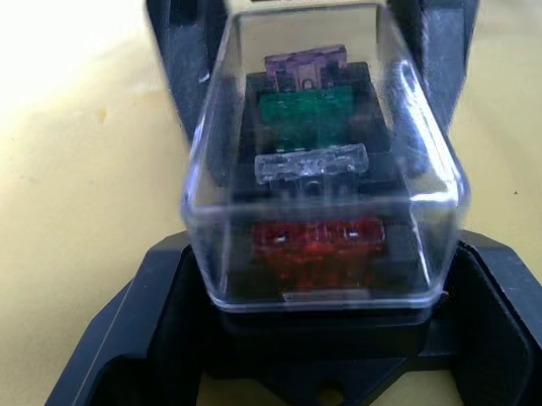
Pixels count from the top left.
Operator: Is the gap between the camera and point (451, 92) smaller than 10 centimeters? Reply YES or NO.
Robot: YES
Operator: Which object has the greater depth, point (224, 262) or point (9, 388)?
Robot: point (9, 388)
Operator: Depth estimate for point (358, 324), please.
Robot: roughly 6.9 centimeters
Operator: how far is it point (451, 92) to point (9, 388)
Robot: roughly 11.4 centimeters
Operator: Report the depth value at point (295, 365).
Robot: roughly 7.4 centimeters
Operator: Estimate depth: point (507, 150).
Robot: roughly 12.2 centimeters
Operator: i need the depth for point (444, 216)
Robot: roughly 6.1 centimeters
Operator: Tell me how far it is between point (295, 365) and point (507, 150).
Robot: roughly 9.7 centimeters
